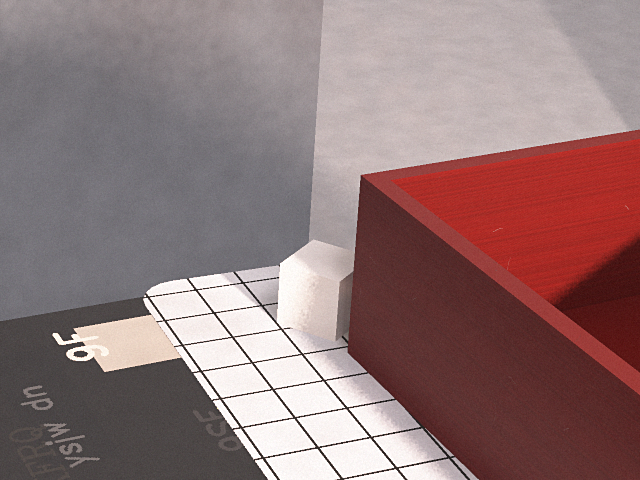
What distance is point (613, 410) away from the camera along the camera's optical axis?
51.3 cm

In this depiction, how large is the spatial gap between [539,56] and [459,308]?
123.61 inches

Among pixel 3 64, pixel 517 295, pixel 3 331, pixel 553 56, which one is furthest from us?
pixel 553 56

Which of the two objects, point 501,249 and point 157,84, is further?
point 157,84

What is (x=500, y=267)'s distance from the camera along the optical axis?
569mm

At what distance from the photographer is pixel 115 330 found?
0.669 metres

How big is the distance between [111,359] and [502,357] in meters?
0.163

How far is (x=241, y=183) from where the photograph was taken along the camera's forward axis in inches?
96.90

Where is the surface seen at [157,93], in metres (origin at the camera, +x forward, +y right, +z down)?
(2.339, -0.221, -0.199)

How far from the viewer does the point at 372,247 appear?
0.632 meters

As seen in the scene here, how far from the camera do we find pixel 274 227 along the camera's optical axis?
251.9 cm

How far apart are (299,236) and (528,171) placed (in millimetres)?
1892

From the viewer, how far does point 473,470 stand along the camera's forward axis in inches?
23.31

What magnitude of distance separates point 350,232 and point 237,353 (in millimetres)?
2179

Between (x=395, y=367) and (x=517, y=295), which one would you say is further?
(x=395, y=367)

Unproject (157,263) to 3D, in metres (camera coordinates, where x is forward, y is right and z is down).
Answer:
(2.455, -0.232, 0.034)

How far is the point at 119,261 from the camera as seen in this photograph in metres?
2.425
